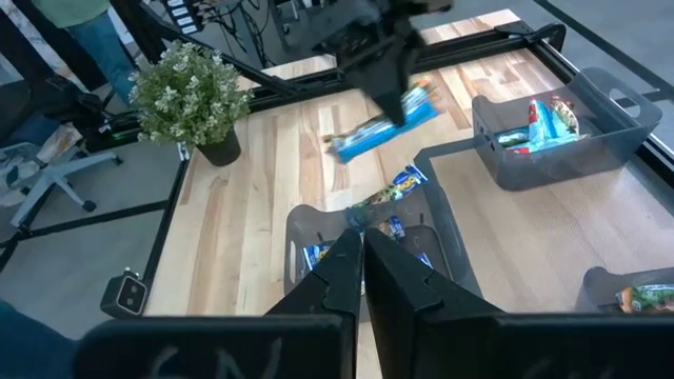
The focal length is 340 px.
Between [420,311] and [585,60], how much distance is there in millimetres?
2446

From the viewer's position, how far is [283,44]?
279.3cm

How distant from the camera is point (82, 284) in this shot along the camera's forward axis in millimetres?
1621

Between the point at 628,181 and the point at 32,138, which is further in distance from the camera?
the point at 32,138

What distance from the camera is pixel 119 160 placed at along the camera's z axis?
2.247 meters

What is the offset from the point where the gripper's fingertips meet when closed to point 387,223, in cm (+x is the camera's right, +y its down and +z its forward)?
(6.0, 3.2, 34.9)

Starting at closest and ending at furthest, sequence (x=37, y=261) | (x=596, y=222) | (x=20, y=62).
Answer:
(x=596, y=222) → (x=20, y=62) → (x=37, y=261)

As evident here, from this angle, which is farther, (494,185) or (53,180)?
(53,180)

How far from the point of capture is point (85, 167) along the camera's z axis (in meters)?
2.305

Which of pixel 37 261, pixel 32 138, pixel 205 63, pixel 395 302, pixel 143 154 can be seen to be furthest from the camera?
pixel 143 154

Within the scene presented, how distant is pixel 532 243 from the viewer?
0.423 m

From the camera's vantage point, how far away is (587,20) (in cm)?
218.0

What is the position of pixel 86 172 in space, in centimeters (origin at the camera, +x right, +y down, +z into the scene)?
(-165.0, -9.3, 226.7)

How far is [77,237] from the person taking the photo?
185.7 centimetres

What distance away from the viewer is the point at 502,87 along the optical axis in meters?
0.634

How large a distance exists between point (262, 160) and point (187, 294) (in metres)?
0.269

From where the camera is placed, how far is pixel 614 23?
2087 millimetres

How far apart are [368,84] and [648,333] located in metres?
0.301

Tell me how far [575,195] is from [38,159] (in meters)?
2.650

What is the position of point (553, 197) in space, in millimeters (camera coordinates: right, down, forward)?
(296, 15, 458)

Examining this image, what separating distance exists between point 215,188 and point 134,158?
77.70 inches

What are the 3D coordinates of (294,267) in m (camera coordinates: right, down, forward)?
(-0.048, 0.098, 0.411)

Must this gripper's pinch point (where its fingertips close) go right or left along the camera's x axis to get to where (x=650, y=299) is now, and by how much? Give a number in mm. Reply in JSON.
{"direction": "right", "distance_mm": 290}

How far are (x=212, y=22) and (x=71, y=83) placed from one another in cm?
117.3

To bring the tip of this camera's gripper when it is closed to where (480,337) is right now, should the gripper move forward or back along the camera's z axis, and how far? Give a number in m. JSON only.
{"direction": "back", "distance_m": 0.069}

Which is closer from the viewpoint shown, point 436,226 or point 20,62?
point 436,226

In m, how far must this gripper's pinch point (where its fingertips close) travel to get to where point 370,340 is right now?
0.323
